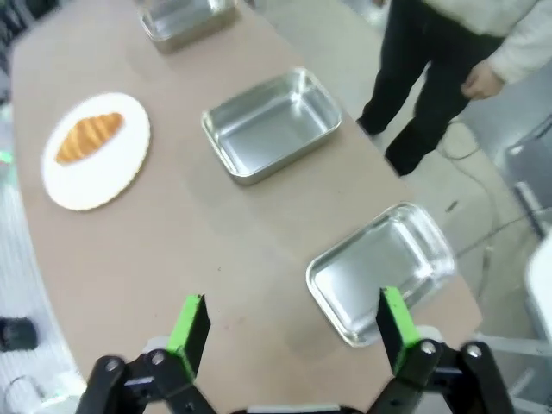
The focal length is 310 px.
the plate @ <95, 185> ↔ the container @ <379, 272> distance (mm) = 462
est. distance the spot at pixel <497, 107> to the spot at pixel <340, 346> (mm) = 1946
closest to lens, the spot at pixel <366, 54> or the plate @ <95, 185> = plate @ <95, 185>
